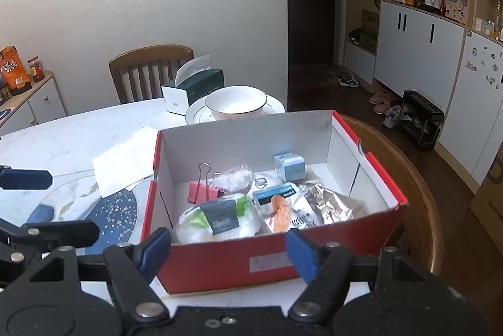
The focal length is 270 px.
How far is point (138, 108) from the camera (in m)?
0.705
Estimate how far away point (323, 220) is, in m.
0.320
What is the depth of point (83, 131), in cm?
64.3
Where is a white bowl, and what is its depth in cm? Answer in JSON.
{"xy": [232, 102], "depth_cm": 52.6}
